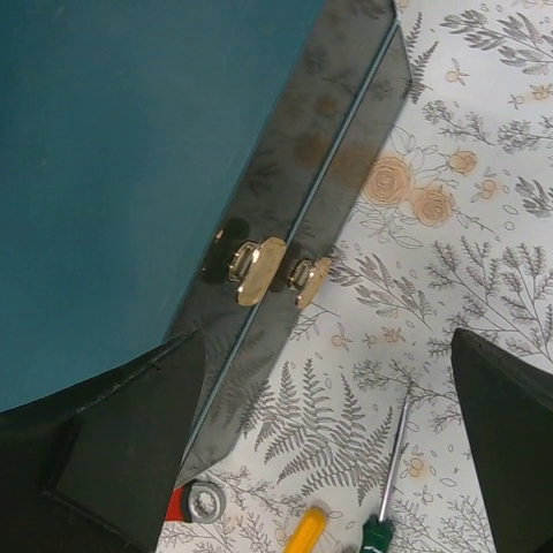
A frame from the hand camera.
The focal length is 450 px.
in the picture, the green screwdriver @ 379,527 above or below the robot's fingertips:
Below.
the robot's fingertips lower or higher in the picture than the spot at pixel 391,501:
Higher.
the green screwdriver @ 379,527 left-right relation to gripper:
Right.
